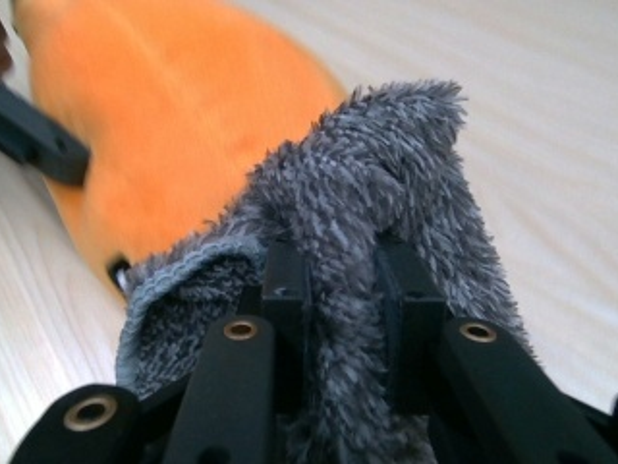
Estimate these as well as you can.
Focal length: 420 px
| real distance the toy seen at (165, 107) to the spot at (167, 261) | 2.7 inches |
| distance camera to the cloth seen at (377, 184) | 3.5 inches |
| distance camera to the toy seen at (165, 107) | 5.5 inches |
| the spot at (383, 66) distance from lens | 11.7 inches |
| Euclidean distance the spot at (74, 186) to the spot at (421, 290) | 5.2 inches |
